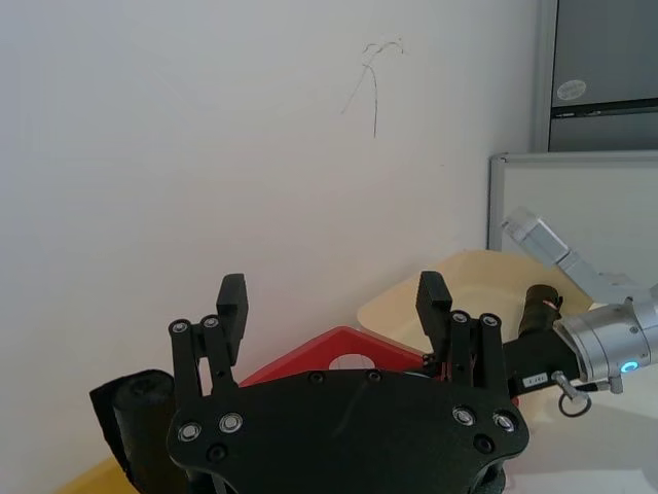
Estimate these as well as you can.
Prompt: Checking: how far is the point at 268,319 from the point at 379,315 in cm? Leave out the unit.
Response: 20.2

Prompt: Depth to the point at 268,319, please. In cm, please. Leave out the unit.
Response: 52.6

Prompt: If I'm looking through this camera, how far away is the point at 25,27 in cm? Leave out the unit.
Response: 29.9

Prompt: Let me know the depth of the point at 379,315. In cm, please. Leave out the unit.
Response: 64.9

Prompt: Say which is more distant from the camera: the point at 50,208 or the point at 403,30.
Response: point at 403,30

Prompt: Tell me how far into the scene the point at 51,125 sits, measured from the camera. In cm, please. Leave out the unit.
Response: 32.1

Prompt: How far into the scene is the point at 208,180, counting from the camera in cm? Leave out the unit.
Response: 43.4

